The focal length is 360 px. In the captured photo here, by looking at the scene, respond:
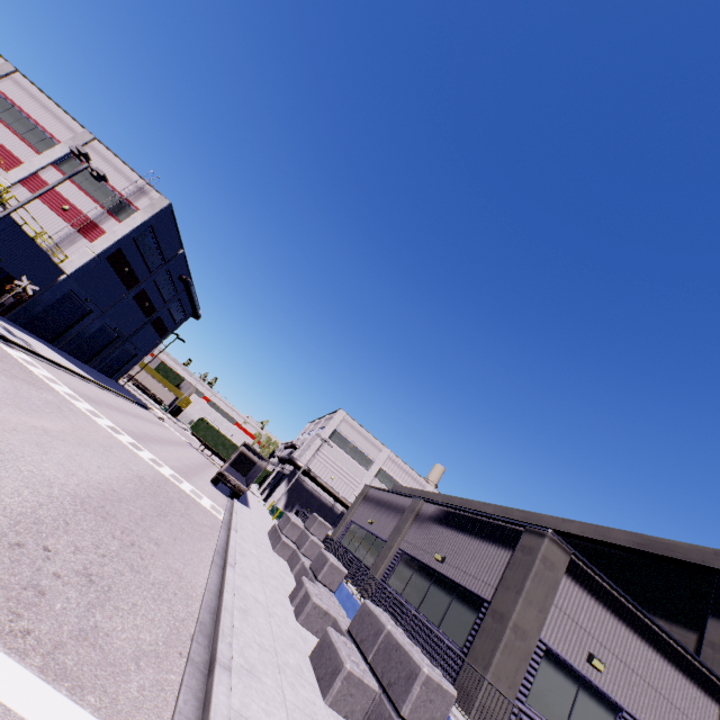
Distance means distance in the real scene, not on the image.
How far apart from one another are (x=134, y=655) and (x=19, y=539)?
2639 millimetres

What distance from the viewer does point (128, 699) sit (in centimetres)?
455

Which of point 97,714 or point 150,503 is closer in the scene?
point 97,714

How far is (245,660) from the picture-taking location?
6.88 meters

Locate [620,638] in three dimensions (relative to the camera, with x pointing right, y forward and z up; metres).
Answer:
(7.73, 10.68, -8.26)

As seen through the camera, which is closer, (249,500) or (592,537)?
(592,537)

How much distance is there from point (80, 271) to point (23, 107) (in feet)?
49.1

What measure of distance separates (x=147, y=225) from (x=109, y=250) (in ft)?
12.4

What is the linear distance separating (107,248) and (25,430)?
948 inches

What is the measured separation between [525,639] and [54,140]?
43.9 meters

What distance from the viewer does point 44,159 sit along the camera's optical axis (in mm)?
28812

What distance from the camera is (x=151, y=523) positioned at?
10.8 m

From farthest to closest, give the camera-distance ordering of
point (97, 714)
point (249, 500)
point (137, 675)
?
point (249, 500) > point (137, 675) > point (97, 714)

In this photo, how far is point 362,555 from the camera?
64.4ft

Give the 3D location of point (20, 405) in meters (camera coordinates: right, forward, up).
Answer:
(-11.12, 11.80, -1.49)

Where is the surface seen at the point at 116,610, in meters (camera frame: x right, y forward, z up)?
(-4.03, 5.95, -4.14)

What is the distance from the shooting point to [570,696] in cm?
991

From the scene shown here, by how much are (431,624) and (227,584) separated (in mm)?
6942

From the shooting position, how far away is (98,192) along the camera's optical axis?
29812mm

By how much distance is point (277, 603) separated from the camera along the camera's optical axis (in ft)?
38.2

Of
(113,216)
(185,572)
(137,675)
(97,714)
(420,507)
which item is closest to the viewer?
(97,714)

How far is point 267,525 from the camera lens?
90.6 ft

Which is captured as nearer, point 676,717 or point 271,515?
point 676,717
